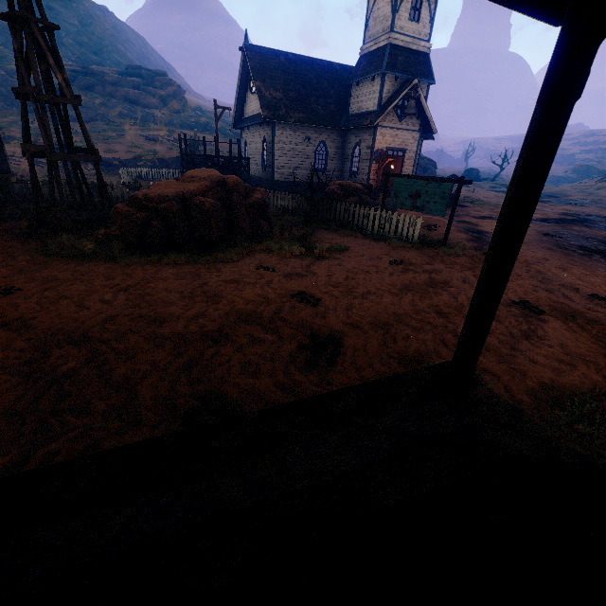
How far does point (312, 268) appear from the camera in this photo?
7926 mm

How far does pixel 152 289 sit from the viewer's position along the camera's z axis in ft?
20.0

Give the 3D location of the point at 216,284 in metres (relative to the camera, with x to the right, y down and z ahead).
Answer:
(-1.86, -0.40, 6.49)

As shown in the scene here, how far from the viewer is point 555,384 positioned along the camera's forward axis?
162 inches

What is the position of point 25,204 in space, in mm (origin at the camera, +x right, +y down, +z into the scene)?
(-11888, -4233, 12961)

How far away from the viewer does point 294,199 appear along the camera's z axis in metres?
14.8

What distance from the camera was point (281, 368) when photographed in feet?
13.4

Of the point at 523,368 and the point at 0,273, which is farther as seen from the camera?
the point at 0,273

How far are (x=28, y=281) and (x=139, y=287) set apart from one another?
221cm

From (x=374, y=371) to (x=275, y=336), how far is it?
1610mm

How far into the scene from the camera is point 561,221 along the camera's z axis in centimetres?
1995

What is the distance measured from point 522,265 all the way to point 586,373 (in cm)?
621

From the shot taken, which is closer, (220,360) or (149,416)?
(149,416)

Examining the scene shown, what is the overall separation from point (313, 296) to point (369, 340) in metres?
1.74

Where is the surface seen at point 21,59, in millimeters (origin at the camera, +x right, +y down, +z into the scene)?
(-7318, -6334, 7871)

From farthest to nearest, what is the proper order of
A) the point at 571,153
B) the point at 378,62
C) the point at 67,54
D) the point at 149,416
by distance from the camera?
1. the point at 571,153
2. the point at 67,54
3. the point at 378,62
4. the point at 149,416

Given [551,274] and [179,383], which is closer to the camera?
[179,383]

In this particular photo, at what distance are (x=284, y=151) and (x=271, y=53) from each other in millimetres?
8273

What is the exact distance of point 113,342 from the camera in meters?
4.36

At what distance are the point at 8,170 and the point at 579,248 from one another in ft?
83.8

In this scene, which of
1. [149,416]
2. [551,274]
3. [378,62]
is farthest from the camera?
[378,62]

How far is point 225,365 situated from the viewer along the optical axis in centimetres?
403

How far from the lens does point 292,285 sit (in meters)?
6.77
